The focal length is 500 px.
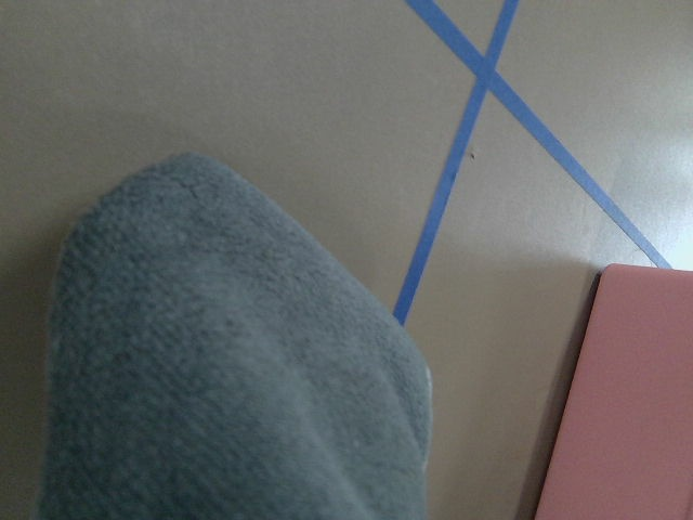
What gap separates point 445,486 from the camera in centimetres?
28.3

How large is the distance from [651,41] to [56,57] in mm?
379

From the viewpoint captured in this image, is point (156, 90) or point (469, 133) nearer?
point (156, 90)

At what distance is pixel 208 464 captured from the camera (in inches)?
4.18

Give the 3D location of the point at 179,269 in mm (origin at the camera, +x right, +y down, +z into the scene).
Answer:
(-42, 3, 125)

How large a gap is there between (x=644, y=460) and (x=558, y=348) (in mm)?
83

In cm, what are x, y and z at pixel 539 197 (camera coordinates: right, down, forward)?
(11.3, -3.6, 29.4)

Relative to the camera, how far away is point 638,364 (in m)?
0.327

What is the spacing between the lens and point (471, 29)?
0.231 meters

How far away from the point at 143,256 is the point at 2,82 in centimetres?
5.6

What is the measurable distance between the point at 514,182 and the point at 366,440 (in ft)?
0.606

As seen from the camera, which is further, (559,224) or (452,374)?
(559,224)

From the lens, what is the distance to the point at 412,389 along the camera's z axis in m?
0.164

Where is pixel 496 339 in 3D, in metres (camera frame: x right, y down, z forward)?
(0.086, 0.047, 0.290)

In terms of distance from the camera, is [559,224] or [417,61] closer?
[417,61]

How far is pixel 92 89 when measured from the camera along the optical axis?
13.7 centimetres

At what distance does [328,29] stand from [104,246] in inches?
4.41

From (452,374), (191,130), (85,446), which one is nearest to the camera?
(85,446)

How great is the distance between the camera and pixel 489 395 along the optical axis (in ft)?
0.972

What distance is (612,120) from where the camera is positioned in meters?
0.334

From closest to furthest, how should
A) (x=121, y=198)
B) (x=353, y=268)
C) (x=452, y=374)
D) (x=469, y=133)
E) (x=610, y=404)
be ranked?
(x=121, y=198), (x=353, y=268), (x=469, y=133), (x=452, y=374), (x=610, y=404)

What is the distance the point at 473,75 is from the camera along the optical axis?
23.8 cm
